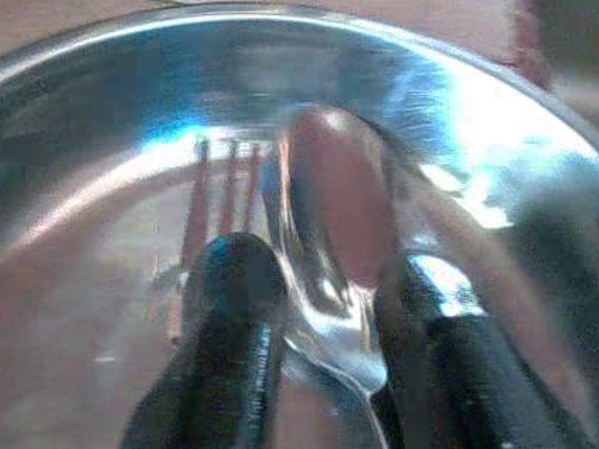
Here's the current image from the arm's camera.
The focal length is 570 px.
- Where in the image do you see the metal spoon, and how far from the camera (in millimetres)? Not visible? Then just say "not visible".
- [328, 248], 125 mm
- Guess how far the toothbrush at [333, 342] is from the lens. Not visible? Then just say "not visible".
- not visible
